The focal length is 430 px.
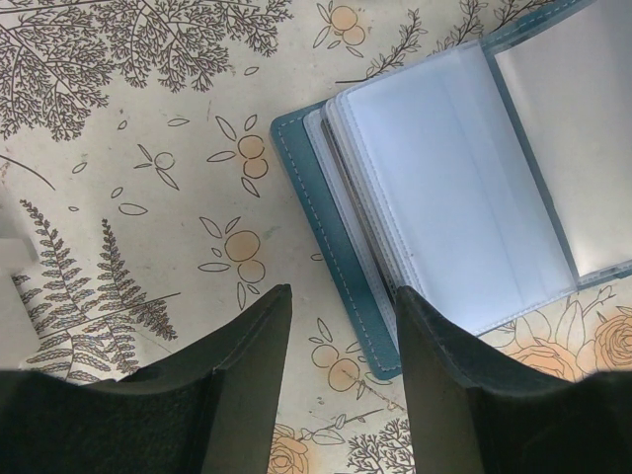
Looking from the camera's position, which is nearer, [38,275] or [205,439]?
[205,439]

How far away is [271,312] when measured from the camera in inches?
4.54

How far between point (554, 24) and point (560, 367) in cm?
12.7

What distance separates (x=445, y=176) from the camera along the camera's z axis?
14.5 cm

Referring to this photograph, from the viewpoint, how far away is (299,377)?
0.158 m

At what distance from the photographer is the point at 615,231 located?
138mm

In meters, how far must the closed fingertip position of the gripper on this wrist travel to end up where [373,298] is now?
0.013

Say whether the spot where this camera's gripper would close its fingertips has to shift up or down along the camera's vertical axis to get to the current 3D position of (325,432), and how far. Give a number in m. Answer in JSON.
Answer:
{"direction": "down", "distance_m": 0.053}

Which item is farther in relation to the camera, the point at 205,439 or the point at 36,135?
the point at 36,135

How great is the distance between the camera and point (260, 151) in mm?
160

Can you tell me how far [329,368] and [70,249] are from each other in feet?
0.335

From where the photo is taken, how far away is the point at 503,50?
0.487 ft

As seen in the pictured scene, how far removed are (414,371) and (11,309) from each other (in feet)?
0.449

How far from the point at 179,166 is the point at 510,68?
4.92 inches

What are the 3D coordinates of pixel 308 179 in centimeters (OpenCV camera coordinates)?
(-0.2, -2.0, 15.2)

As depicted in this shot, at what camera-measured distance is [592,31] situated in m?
0.127

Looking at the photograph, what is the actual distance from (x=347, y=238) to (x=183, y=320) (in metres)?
0.066

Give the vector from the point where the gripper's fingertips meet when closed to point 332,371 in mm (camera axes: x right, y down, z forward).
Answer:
(-4, 30, 9)

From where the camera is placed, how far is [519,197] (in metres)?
0.148

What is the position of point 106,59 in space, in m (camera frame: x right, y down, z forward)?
(-0.075, -0.064, 0.159)

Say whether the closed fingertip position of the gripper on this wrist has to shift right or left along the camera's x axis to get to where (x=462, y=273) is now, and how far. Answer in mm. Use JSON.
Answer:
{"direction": "right", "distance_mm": 42}

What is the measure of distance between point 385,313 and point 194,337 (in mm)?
70

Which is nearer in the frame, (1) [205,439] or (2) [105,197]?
(1) [205,439]

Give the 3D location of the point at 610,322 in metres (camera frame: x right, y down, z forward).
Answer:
(0.119, 0.035, 0.161)

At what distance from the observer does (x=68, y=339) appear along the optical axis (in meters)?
0.156
